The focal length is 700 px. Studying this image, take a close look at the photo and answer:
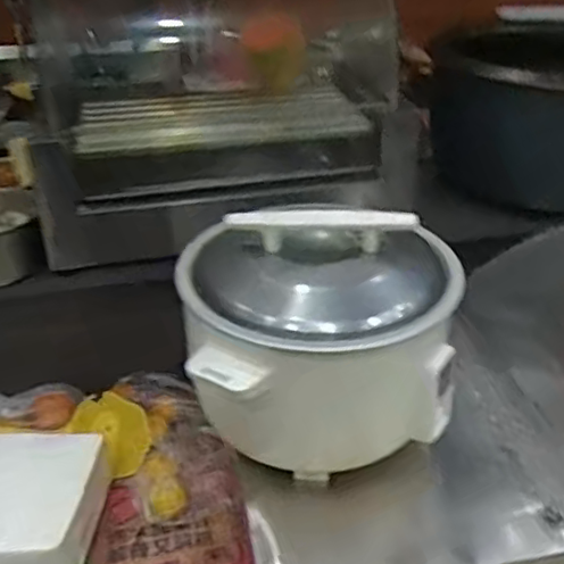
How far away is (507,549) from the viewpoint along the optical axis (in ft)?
2.594

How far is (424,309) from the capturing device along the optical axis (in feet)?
2.642

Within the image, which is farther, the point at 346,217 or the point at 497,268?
the point at 497,268

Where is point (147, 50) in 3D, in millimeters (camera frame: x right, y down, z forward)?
(-410, -706, 2139)

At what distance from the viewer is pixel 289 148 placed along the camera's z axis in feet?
3.447

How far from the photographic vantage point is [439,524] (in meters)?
0.846

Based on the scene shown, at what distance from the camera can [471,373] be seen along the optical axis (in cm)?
106.3

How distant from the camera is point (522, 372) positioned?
3.423 ft

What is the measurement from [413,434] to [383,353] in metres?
0.145

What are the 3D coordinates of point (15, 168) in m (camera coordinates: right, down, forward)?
(-0.424, -0.180, 1.130)

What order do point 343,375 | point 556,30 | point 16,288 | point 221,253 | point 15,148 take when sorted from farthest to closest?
point 556,30
point 15,148
point 16,288
point 221,253
point 343,375

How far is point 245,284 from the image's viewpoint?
0.818m

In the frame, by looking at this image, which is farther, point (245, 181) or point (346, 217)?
point (245, 181)

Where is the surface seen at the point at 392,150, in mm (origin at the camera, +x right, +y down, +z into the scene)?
(180, -213, 1126)

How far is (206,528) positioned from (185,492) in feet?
0.204

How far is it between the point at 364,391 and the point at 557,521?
0.893 ft

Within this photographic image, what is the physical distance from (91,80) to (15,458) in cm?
157.8

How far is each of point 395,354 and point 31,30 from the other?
5.744ft

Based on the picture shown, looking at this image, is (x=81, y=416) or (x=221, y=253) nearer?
(x=221, y=253)

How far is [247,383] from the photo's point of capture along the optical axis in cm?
76.1

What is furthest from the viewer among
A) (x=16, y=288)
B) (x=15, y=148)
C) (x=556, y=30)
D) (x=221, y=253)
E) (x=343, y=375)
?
(x=556, y=30)

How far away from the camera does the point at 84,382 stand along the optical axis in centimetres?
121.0

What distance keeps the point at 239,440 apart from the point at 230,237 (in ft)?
0.803
